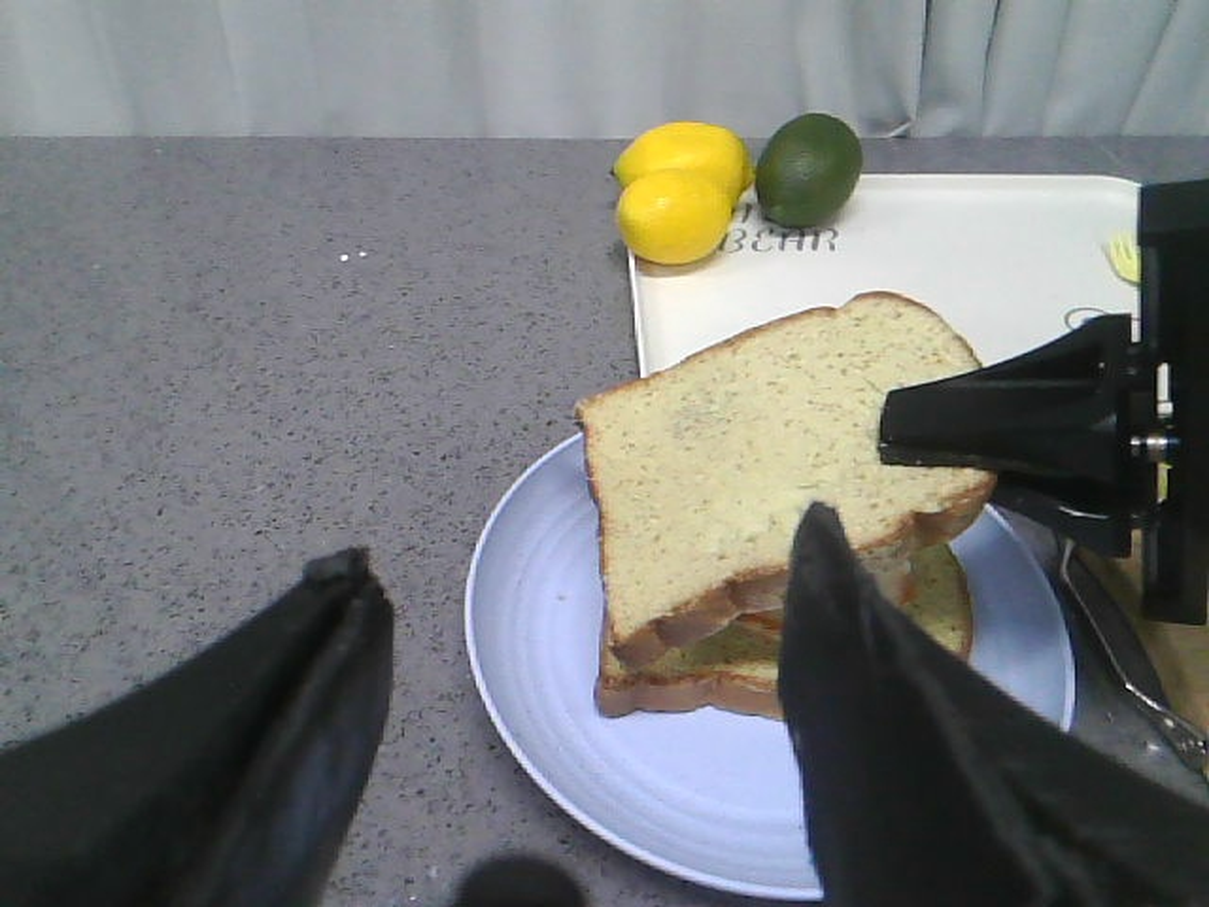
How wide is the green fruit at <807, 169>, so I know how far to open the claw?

around 6.6 cm

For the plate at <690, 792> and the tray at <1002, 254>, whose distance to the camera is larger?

the tray

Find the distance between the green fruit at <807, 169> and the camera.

around 59.0 cm

